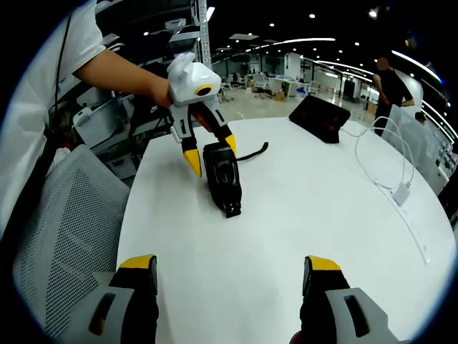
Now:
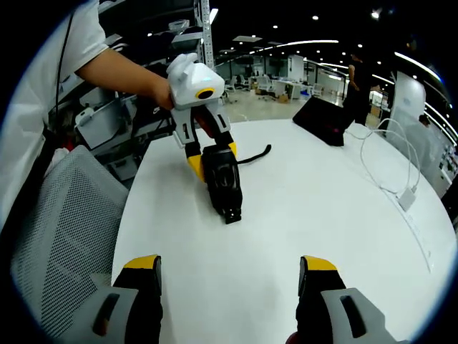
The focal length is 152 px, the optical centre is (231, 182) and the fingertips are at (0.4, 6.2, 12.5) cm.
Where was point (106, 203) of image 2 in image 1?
[108, 201]
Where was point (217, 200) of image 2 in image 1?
[218, 194]
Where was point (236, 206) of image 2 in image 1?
[236, 201]
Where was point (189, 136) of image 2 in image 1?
[186, 131]
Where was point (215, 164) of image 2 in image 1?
[216, 161]
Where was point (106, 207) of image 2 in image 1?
[107, 205]
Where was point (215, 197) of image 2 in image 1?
[215, 191]
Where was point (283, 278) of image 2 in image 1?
[282, 277]
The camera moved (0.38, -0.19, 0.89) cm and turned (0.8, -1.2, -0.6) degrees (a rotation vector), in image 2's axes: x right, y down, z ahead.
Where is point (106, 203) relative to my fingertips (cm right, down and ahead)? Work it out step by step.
Match in image 1: (108, 201)
Lens distortion: too large to triangulate
Depth: about 22.0 cm
Right of the camera: about -24.1 cm
Down from the camera: about 4.1 cm
Offset = (right, down, depth) - fingertips = (-24.1, 4.1, 22.0) - (0.4, 6.2, 12.5) = (-24.5, -2.1, 9.5) cm
Between the fingers? no
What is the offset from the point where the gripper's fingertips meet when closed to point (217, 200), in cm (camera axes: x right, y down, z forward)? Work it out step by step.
Match in image 1: (218, 194)
Lens distortion: small
Corrected for the turn = (218, 194) rotated by (-0.8, 1.2, 0.6) degrees = (221, 196)
Shift in x = 221 - 217 = 4 px, too small to triangulate
Depth: about 21.4 cm
Right of the camera = (x - centre x) * depth / focal length = (217 - 231) * 21.4 / 152 = -2.0 cm
Down from the camera = (y - centre y) * depth / focal length = (200 - 182) * 21.4 / 152 = 2.5 cm
Offset = (right, down, depth) - fingertips = (-2.0, 2.5, 21.4) - (0.4, 6.2, 12.5) = (-2.4, -3.7, 8.9) cm
Between the fingers? no
